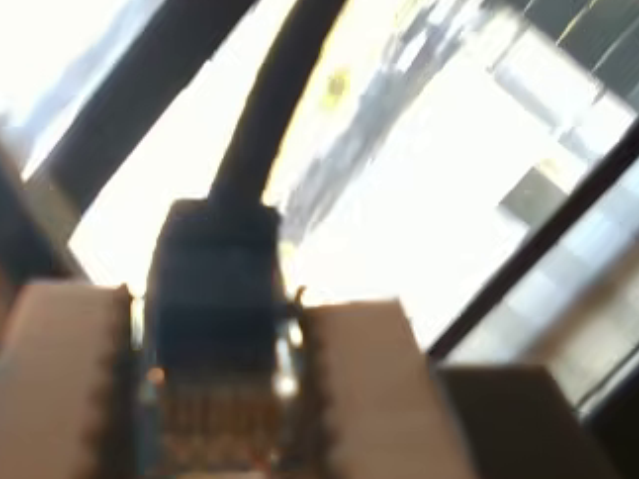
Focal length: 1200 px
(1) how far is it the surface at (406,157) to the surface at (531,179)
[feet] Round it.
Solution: 1
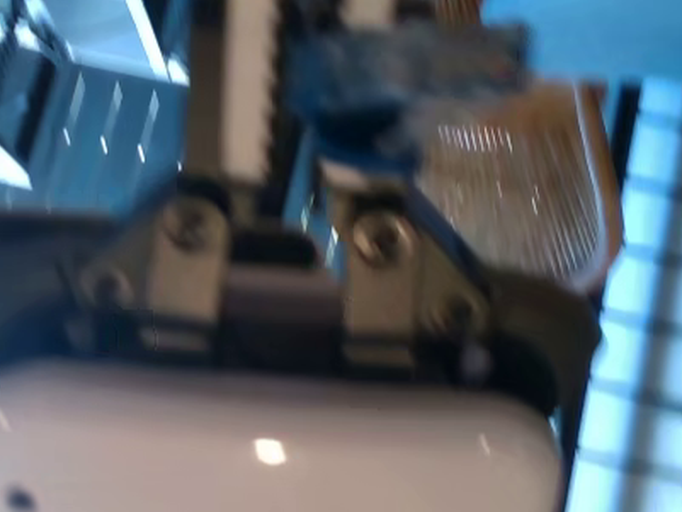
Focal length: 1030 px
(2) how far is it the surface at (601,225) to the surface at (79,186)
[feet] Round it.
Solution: 3
